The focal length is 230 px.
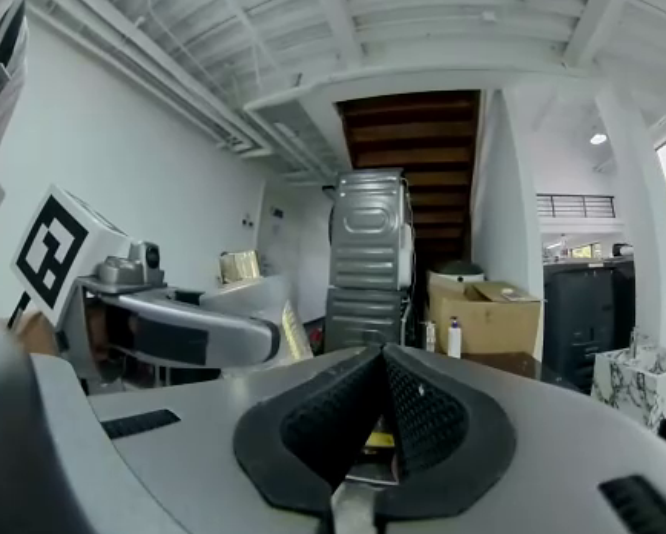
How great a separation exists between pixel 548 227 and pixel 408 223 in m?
6.708

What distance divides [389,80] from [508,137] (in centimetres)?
98.7

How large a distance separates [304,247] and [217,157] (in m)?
2.063

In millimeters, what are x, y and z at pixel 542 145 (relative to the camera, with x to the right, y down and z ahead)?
(5266, -3032, 3887)

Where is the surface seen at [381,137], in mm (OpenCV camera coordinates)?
(424, -1216, 1928)

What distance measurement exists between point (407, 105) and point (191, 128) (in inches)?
81.67

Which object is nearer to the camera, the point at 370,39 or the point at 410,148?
the point at 370,39

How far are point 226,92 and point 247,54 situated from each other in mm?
523

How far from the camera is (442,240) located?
2.854 m

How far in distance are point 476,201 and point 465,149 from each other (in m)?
0.813

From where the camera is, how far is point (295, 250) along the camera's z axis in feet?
12.378

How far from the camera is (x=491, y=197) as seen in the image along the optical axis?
1759 mm

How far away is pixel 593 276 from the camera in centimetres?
95.6

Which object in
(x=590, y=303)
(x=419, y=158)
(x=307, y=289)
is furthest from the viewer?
(x=307, y=289)

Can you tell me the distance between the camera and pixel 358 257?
5.007 ft

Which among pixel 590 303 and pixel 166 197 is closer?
pixel 590 303

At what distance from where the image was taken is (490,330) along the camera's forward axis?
0.973m

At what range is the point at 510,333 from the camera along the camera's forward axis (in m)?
0.935

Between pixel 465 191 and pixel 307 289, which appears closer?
pixel 465 191

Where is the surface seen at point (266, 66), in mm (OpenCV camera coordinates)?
(-635, -1619, 1519)

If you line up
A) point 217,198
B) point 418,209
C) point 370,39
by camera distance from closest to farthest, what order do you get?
point 370,39
point 217,198
point 418,209

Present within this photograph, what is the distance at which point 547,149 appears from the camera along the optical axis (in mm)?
3946

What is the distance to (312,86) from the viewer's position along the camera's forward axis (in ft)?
4.801
